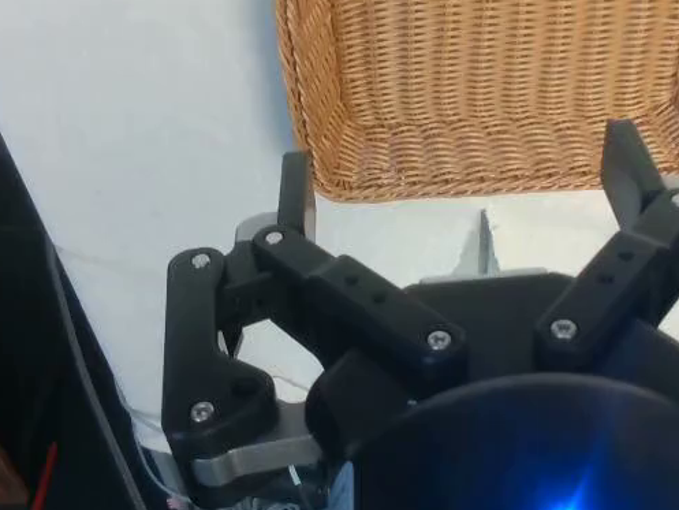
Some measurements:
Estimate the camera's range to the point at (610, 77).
23.2 in
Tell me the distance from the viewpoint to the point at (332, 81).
23.2 in
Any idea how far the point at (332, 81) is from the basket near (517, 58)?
5.1 in
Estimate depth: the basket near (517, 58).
22.9 in
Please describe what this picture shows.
The picture shows a black robotic gripper with open fingers above a white surface, with part of a light brown wicker basket in front of it.
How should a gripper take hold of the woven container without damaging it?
It should grasp the rim gently, with only moderate force, so that the weave is not crushed.
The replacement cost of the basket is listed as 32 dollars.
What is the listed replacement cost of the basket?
The listed replacement cost is 32 dollars.
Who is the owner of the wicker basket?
The photo does not reveal who owns the basket.
